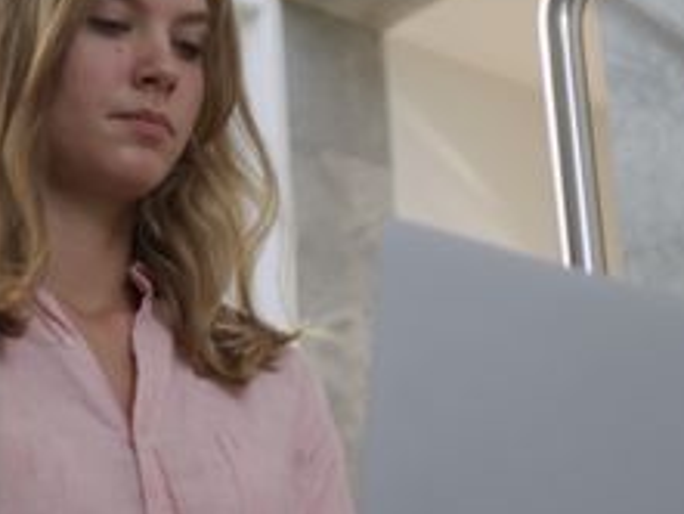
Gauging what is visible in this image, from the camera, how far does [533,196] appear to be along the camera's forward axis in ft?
13.7

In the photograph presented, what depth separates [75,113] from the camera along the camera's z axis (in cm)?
125

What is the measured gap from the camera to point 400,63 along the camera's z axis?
3815mm

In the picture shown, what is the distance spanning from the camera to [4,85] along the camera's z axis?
48.9 inches

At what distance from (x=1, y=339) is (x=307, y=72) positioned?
2397 millimetres

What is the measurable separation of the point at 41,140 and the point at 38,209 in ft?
0.12

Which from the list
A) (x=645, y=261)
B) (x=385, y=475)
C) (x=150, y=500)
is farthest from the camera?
(x=645, y=261)

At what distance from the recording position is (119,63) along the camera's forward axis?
1262mm

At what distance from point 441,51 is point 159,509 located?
2.82 meters

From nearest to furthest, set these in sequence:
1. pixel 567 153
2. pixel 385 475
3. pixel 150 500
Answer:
pixel 385 475 → pixel 150 500 → pixel 567 153

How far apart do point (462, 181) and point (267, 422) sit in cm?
269

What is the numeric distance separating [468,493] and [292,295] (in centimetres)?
240

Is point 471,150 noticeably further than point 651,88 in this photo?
Yes

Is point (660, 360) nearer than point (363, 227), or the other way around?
point (660, 360)

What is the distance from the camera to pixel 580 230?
1667 mm

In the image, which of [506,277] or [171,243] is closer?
[506,277]

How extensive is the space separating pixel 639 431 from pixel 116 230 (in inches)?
16.4

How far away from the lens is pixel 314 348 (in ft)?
10.7

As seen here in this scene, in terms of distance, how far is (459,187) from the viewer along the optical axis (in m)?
3.92

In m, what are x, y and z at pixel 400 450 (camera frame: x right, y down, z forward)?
(0.02, 0.07, 0.90)

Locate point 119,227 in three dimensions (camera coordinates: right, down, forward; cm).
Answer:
(-12, -2, 131)

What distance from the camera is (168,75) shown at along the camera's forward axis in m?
1.27

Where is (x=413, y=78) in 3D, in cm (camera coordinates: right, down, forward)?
(11, -28, 383)
